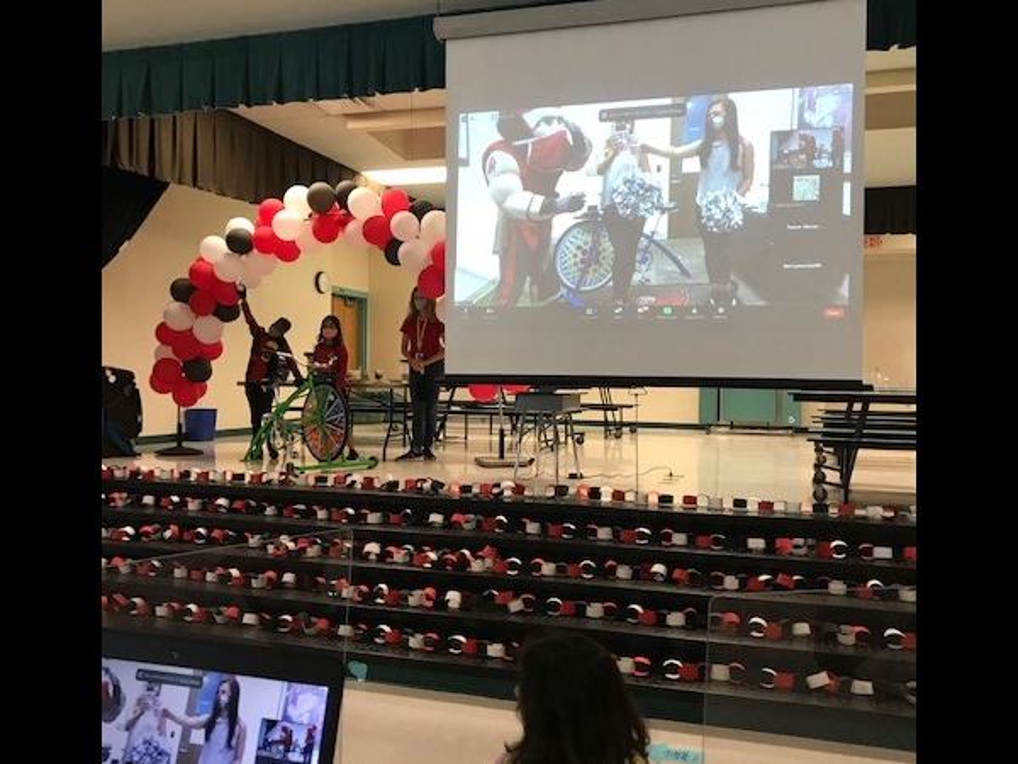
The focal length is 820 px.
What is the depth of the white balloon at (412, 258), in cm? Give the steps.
Edges: (415, 238), (415, 274)
Physical span ≈ 21.8 cm
Apparent span = 274 - 238 = 36 px
Distance from the camera = focal length × physical span / apparent span = 820 × 21.8 / 36 = 496.6 cm
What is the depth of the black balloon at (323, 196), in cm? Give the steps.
Edges: (320, 181), (320, 215)
Physical span ≈ 23.0 cm
Apparent span = 215 - 181 = 34 px
Distance from the camera = focal length × physical span / apparent span = 820 × 23.0 / 34 = 554.7 cm
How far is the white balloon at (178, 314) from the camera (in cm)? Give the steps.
Edges: (162, 317), (195, 317)
Physical span ≈ 26.4 cm
Apparent span = 195 - 162 = 33 px
Distance from the camera = focal length × physical span / apparent span = 820 × 26.4 / 33 = 656.0 cm
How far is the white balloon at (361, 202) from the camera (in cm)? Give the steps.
Edges: (363, 187), (363, 221)
Physical span ≈ 22.8 cm
Apparent span = 221 - 187 = 34 px
Distance from the camera = focal length × physical span / apparent span = 820 × 22.8 / 34 = 549.9 cm
